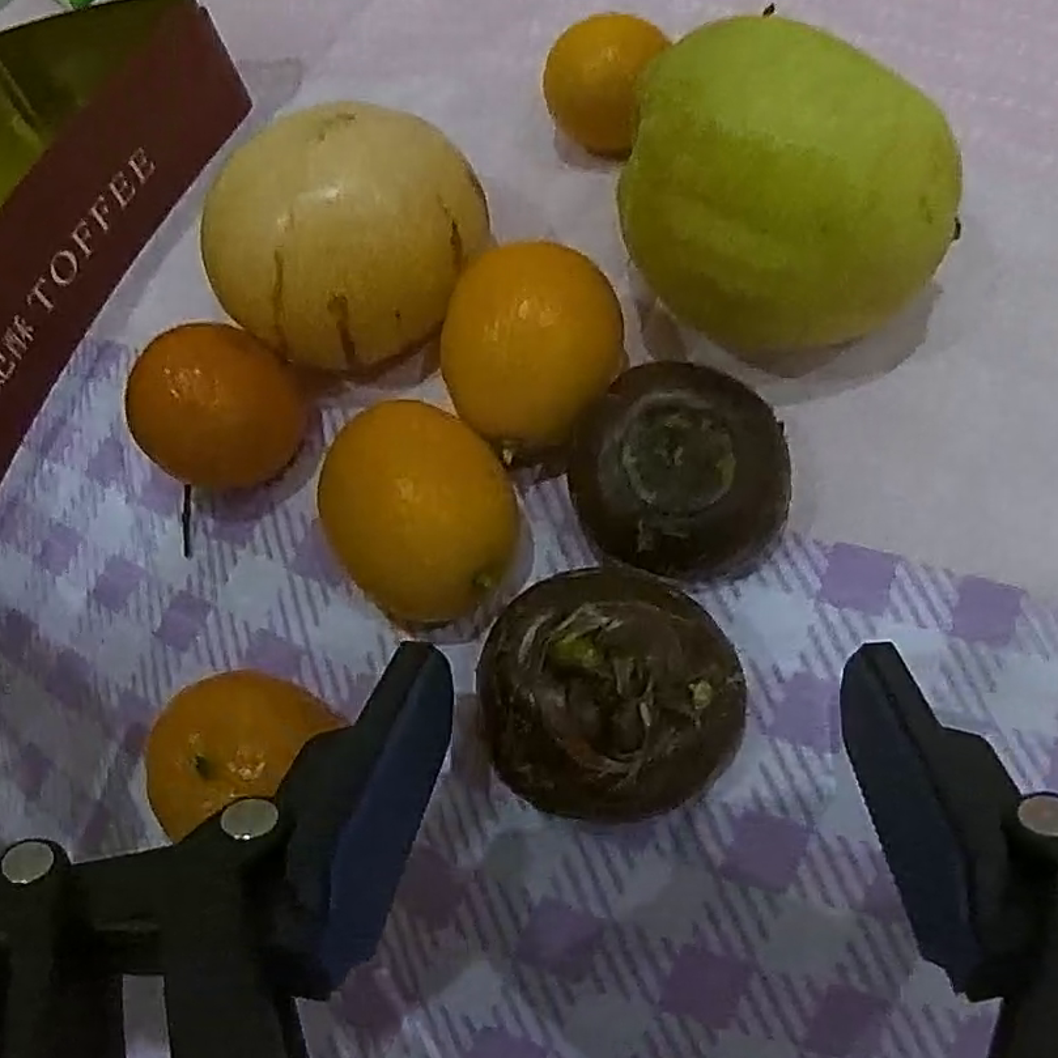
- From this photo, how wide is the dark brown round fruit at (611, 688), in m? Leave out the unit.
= 0.041
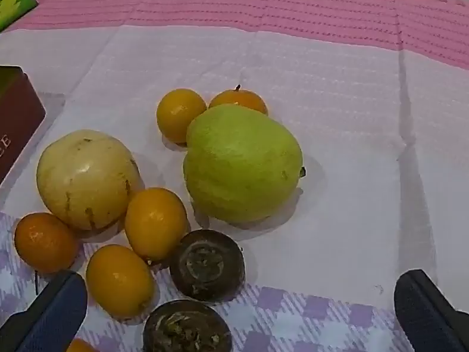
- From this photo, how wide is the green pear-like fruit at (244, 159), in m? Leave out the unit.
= 0.060
